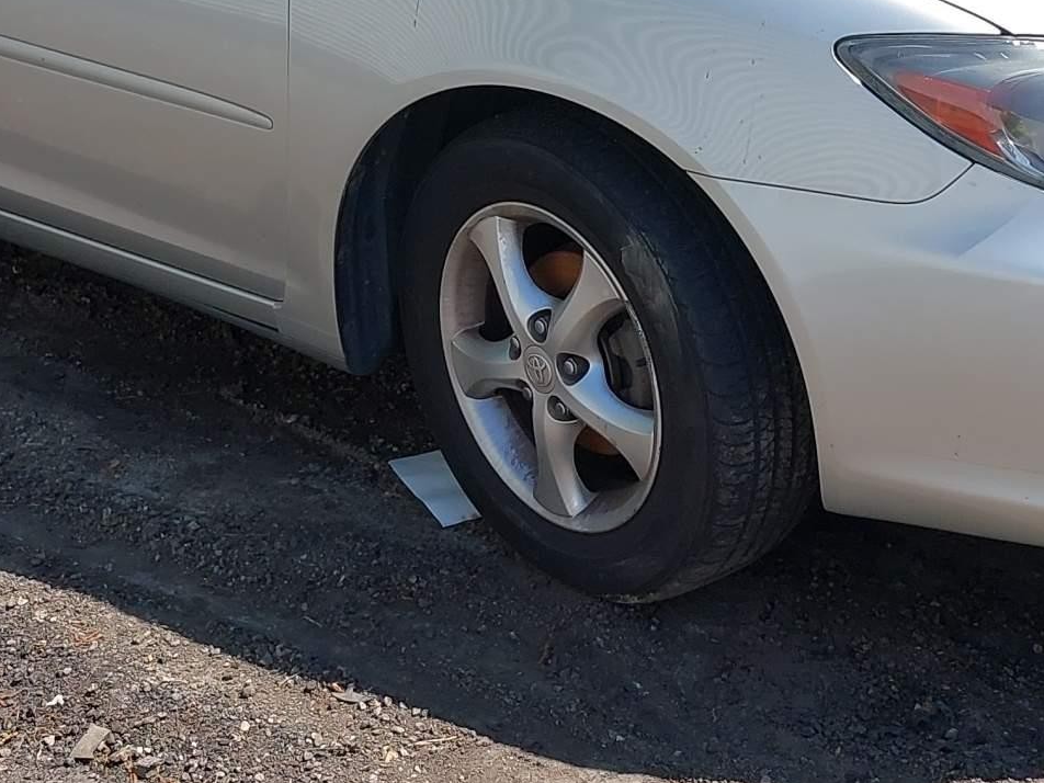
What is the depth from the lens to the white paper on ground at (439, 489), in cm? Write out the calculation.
Edge pixels: (412, 455), (457, 526)
Physical size across the line of sight ≈ 14.4 cm
Size in pixels = √((457 − 412)² + (526 − 455)²) = 84 px
Focal length ≈ 2360 px
Distance from the camera = focal length × physical size / size in pixels = 2360 × 14.4 / 84 = 404.6 cm
